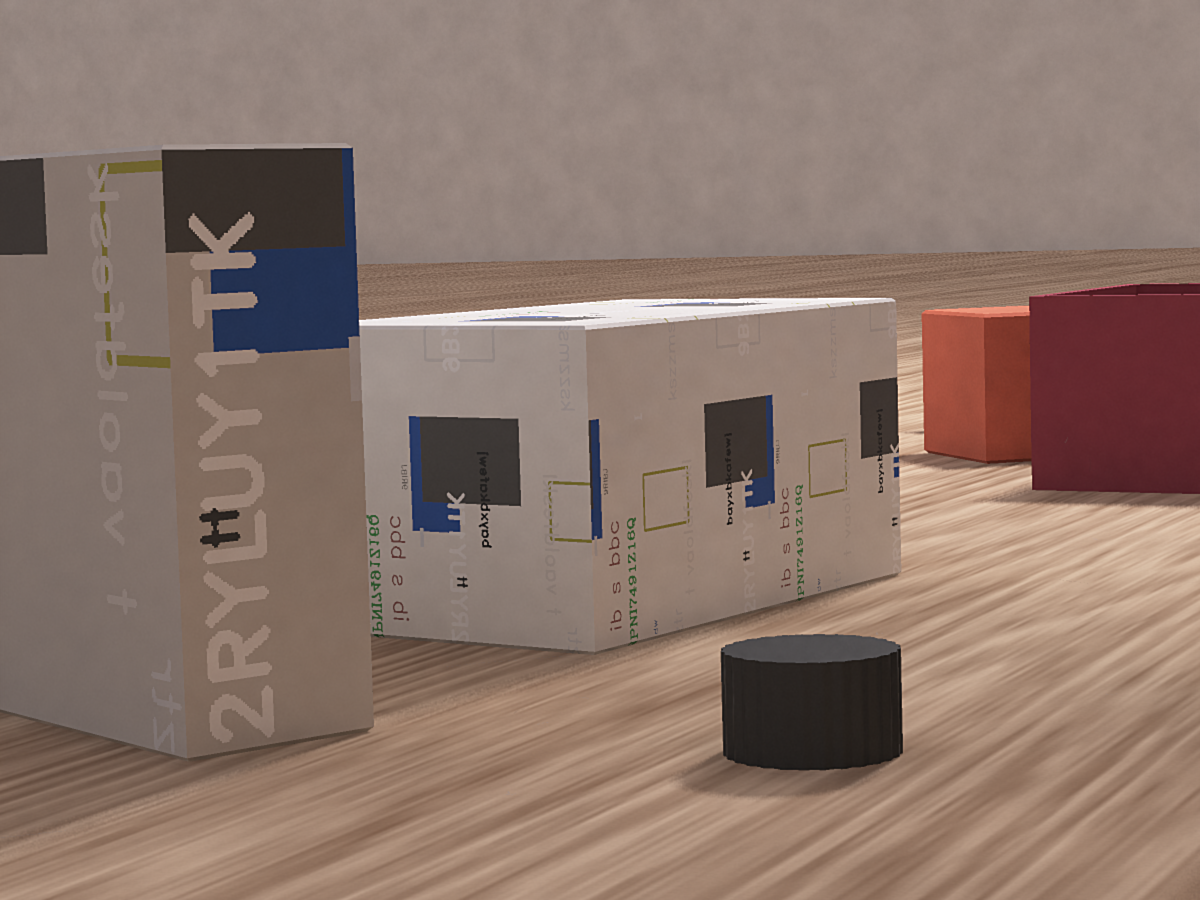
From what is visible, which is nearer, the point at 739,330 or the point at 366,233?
the point at 739,330

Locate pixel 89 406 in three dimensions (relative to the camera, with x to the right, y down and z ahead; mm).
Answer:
(-84, -7, 451)

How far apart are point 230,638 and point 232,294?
0.180 ft

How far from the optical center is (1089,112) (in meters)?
4.243

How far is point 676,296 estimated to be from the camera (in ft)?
8.604

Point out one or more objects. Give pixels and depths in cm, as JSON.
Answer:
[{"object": "cap", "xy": [812, 701], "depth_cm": 41.6}]

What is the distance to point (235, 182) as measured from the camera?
0.436 m

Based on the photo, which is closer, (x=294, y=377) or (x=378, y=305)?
(x=294, y=377)

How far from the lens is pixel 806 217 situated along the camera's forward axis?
4463mm

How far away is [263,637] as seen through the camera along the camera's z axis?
17.46 inches

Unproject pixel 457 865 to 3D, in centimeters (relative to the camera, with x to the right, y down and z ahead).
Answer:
(-1.9, 5.5, 36.2)

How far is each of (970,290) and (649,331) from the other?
2041mm

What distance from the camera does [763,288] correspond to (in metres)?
2.792

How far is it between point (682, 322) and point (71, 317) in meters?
0.142

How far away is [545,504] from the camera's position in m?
0.532

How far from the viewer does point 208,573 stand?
436 millimetres

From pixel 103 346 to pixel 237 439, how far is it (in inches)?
1.11

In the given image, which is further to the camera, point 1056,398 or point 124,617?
point 1056,398
